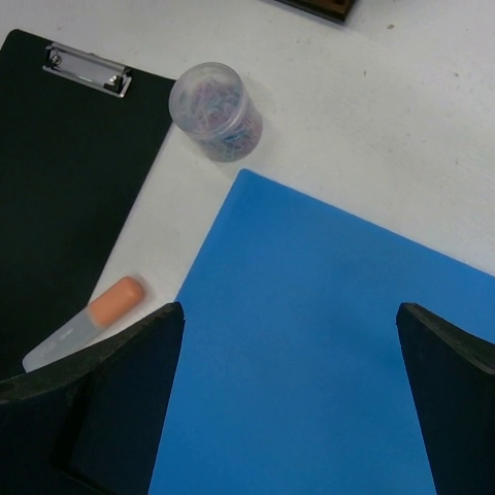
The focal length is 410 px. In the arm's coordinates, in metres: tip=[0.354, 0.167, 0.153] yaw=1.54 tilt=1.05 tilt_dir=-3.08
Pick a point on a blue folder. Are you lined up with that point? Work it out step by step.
Blue folder: at (321, 361)
Spot straight below the gripper: (328, 323)
Gap right in the picture ≈ -0.006 m
Gap up in the picture ≈ -0.028 m
Picture right, in the arm's axes = (cos(yaw), sin(yaw)) = (cos(1.54), sin(1.54)) = (0.031, 1.000)
Picture up, in the arm's axes = (-sin(yaw), cos(yaw)) = (-1.000, 0.031)
Move = gap right × picture right + gap up × picture up = -0.006 × (0.031, 1.000) + (-0.028) × (-1.000, 0.031) = (0.028, -0.007) m
Target = tip + move = (0.354, 0.167) + (0.028, -0.007) = (0.382, 0.160) m
Distance to move = √(0.028² + (-0.007)²) = 0.029 m
Lined up (within 0.02 m)? 0.029 ≥ 0.02, so no
